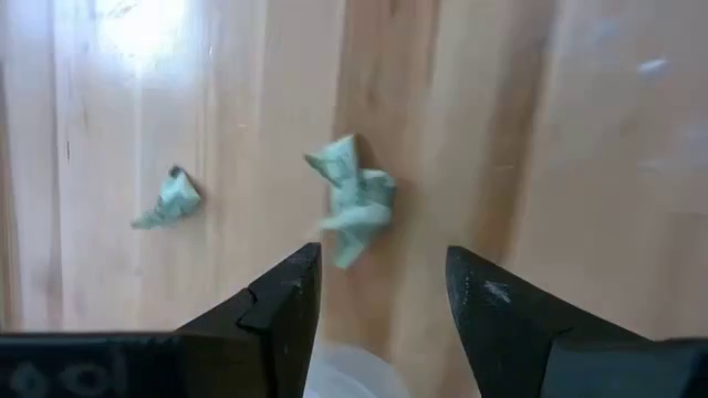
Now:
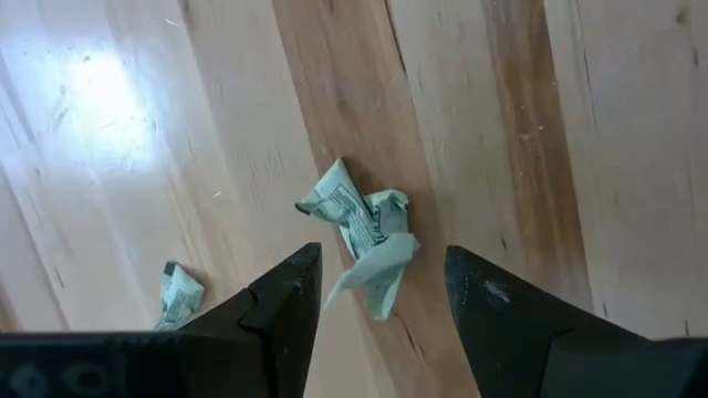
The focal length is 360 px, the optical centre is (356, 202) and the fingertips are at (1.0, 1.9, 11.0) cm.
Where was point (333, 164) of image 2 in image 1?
[347, 136]
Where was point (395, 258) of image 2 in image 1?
[369, 222]
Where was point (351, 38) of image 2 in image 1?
[398, 43]
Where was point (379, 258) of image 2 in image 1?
[357, 217]
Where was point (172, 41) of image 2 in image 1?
out of view
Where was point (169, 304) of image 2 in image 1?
[165, 201]
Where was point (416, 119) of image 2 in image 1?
[423, 126]
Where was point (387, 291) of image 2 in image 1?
[350, 246]
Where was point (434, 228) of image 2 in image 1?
[407, 212]
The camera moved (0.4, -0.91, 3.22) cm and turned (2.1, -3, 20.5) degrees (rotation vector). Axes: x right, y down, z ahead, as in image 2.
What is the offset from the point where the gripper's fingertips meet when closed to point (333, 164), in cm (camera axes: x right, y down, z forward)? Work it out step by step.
Same point in image 1: (347, 136)
Lens distortion: small
With the camera's turn undone = (347, 136) rotated by (-2.1, 3, -20.5) degrees = (345, 153)
Shift in x = 345 - 333 = 12 px
Pixels from centre = 345 - 356 = -11 px
Depth = (focal length * move right - pixels from centre * move ahead) / shift = (360 * 0.4 - (-11) * 3.22) / 12 = (144 - (-35.42)) / 12 = 179.42 / 12 = 15.0 cm
Right of the camera = (x - centre x) * depth / focal length = (333 - 356) * 15.0 / 360 = -1.0 cm
Down from the camera = (y - centre y) * depth / focal length = (164 - 202) * 15.0 / 360 = -1.6 cm
Offset = (right, down, depth) - fingertips = (-1.0, -1.6, 15.0) - (1.0, 1.9, 11.0) = (-2.0, -3.5, 4.0) cm
Between the fingers? no
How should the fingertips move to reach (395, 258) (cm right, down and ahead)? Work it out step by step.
Same point in image 1: (369, 222)
Lens distortion: small
With the camera's turn undone = (369, 222) rotated by (-2.1, 3, -20.5) degrees = (396, 226)
Shift in y = 226 - 258 = -32 px
Pixels from centre = 226 - 202 = 24 px
Depth = (focal length * move down - pixels from centre * move ahead) / shift = (360 * (-0.91) - 24 * 3.22) / (-32) = (-327.6 - 77.28) / (-32) = -404.88 / (-32) = 12.7 cm
Right of the camera = (x - centre x) * depth / focal length = (395 - 356) * 12.7 / 360 = 1.4 cm
Down from the camera = (y - centre y) * depth / focal length = (258 - 202) * 12.7 / 360 = 2.0 cm
Offset = (right, down, depth) - fingertips = (1.4, 2.0, 12.7) - (1.0, 1.9, 11.0) = (0.4, 0.1, 1.7) cm
Between the fingers? no
